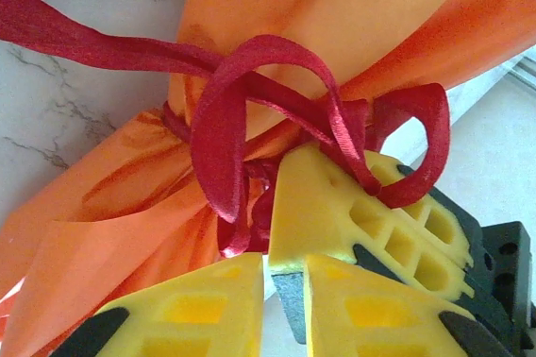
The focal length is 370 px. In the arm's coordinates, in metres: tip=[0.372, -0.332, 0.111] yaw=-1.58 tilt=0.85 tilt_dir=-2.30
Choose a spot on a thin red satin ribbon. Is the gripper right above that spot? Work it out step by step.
Thin red satin ribbon: at (14, 17)
Spot straight below the gripper: (168, 132)
Gap right in the image ≈ -0.016 m
Gap up in the image ≈ 0.034 m
Image right, in the arm's axes = (cos(yaw), sin(yaw)) = (cos(-1.58), sin(-1.58)) = (-0.009, -1.000)
Image up, in the arm's axes = (-sin(yaw), cos(yaw)) = (1.000, -0.009)
Move = gap right × image right + gap up × image up = -0.016 × (-0.009, -1.000) + 0.034 × (1.000, -0.009) = (0.034, 0.016) m
Goal = tip + move = (0.372, -0.332) + (0.034, 0.016) = (0.406, -0.316) m
Distance to move = √(0.034² + 0.016²) = 0.038 m
Lined up (within 0.02 m)? 0.038 ≥ 0.02, so no
